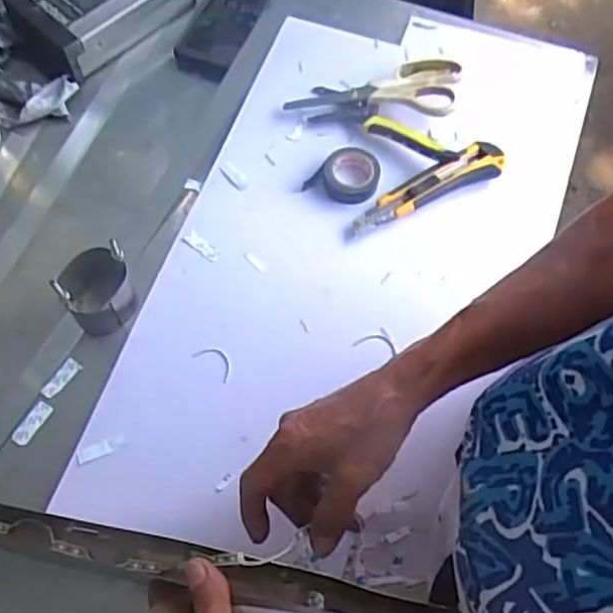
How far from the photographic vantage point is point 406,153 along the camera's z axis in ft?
2.111

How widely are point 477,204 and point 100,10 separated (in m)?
0.452

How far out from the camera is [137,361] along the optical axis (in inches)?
21.82

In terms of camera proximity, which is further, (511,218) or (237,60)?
(237,60)

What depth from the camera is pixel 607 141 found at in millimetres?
1702

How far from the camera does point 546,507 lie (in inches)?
12.12

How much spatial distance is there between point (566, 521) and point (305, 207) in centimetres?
41.7

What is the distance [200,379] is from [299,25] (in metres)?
0.452

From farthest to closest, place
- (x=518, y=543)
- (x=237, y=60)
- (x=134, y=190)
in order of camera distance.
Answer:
(x=237, y=60)
(x=134, y=190)
(x=518, y=543)

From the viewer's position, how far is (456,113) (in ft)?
2.170

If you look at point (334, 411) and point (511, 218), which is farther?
point (511, 218)

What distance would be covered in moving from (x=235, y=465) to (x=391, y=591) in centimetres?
15.4

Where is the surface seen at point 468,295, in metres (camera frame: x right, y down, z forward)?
(0.151, -0.010, 0.596)

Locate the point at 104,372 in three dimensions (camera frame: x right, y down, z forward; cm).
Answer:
(-18.4, 6.0, 56.8)

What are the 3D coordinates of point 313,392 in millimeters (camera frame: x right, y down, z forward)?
(6, 75, 554)

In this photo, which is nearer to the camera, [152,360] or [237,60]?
[152,360]

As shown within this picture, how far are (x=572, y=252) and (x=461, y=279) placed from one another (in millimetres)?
200

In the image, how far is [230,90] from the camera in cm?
71.3

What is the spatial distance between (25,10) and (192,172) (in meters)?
0.269

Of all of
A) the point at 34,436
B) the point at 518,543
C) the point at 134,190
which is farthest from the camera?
the point at 134,190

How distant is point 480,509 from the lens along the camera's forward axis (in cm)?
34.6

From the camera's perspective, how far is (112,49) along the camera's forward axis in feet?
2.415

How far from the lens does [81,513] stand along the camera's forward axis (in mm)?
484
